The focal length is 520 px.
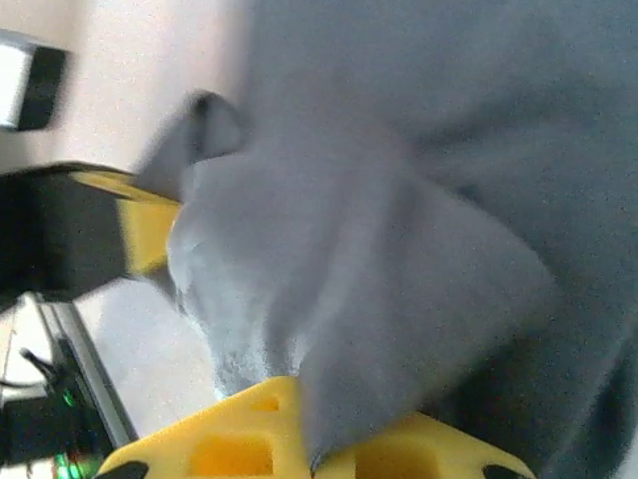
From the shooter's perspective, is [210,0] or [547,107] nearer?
[547,107]

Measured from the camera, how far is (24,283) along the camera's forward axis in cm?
24.4

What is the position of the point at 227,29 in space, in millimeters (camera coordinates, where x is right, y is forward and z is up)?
(-57, 318, 131)

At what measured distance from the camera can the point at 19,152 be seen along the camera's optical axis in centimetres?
26.2

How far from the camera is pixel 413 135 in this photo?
179 mm

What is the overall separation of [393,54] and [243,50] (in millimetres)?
121

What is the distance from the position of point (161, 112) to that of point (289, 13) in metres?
0.168

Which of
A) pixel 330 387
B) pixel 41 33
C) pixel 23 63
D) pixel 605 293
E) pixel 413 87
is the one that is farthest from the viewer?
pixel 41 33

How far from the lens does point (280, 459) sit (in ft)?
0.218

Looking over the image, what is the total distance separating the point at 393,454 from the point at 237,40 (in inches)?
10.90

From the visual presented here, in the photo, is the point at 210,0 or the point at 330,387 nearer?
the point at 330,387

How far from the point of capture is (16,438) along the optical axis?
0.436 metres

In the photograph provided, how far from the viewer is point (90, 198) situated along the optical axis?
0.233 m

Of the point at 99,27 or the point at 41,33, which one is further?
the point at 41,33

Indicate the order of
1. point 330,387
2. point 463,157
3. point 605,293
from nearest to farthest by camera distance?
1. point 330,387
2. point 605,293
3. point 463,157

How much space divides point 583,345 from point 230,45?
0.860 feet

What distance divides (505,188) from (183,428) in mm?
109

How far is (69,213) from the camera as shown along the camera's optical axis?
9.33 inches

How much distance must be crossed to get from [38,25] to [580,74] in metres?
0.626

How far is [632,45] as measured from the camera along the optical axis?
13.7 centimetres

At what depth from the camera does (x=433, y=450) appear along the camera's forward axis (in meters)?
0.070

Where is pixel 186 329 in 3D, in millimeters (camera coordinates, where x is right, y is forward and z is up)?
(-87, 340, -59)

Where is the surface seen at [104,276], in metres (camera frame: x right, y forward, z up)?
(-0.100, 0.239, -0.017)
